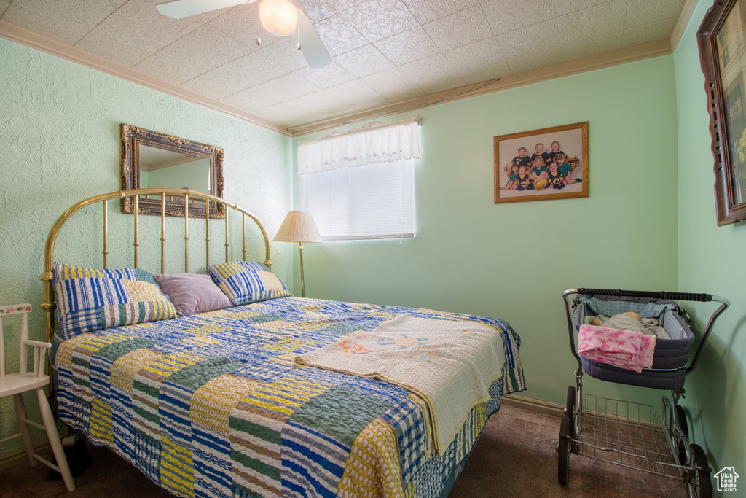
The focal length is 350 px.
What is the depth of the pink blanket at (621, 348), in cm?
144.7
